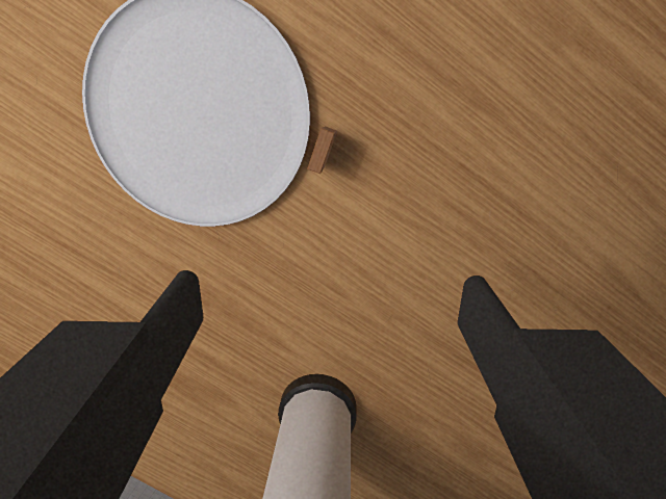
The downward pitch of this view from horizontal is 72°.
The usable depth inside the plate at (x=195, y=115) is 0.4 inches.
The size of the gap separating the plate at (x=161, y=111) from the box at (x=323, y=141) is 0.4 inches.
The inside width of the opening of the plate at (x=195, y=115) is 8.0 inches.
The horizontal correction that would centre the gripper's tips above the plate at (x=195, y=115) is 5.8 inches.
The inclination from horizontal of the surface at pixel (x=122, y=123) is 0°.
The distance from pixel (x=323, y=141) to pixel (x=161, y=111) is 6.5 inches.
